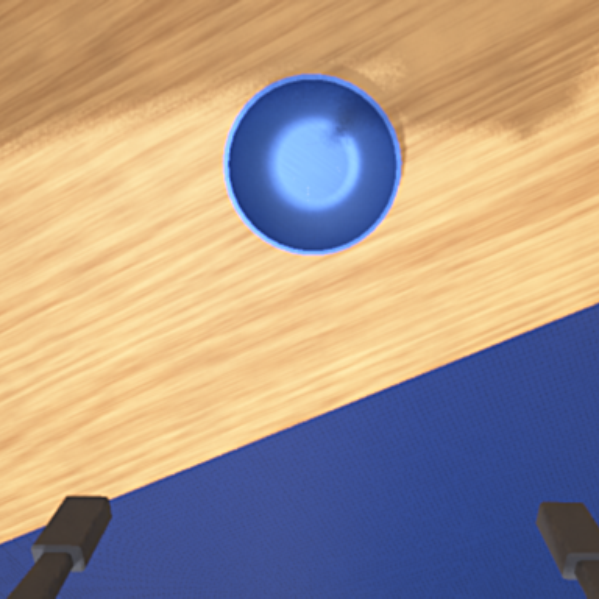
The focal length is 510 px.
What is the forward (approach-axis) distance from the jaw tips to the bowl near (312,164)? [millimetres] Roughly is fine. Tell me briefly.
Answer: 283 mm more.
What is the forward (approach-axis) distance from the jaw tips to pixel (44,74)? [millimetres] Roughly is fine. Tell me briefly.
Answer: 283 mm more.
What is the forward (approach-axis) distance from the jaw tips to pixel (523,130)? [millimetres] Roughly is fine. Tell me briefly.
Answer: 287 mm more.
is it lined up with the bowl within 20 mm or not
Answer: no
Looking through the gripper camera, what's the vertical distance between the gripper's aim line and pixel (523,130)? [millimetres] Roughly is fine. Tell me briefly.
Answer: Just 76 mm up.
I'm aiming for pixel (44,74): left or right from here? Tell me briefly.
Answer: Pixel (44,74)? left.
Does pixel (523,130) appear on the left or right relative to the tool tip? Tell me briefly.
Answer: Hmm, right.
